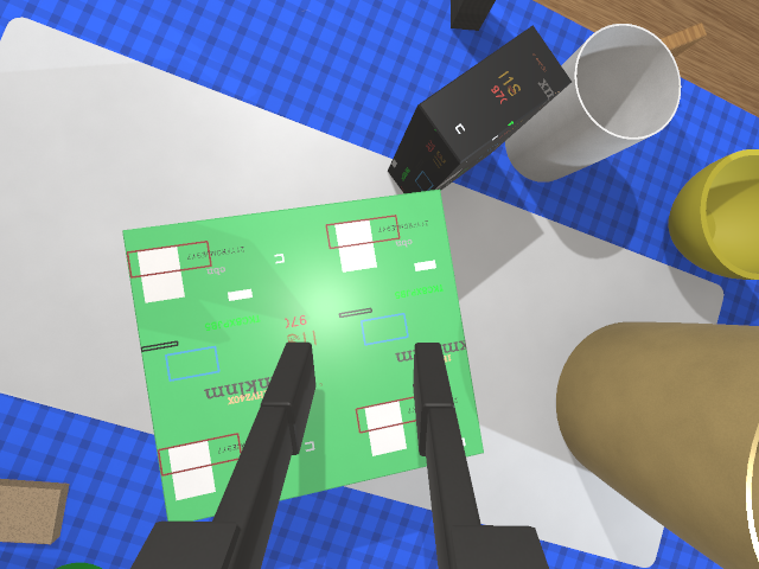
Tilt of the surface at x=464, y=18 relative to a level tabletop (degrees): 90°
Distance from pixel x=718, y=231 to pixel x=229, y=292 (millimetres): 379 mm
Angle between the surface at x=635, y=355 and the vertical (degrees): 2°
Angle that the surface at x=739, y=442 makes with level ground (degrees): 90°
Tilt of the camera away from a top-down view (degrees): 8°
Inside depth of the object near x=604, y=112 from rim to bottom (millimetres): 82 mm
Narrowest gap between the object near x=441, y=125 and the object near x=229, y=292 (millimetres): 10 mm
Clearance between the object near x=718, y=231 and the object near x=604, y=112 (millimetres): 68 mm
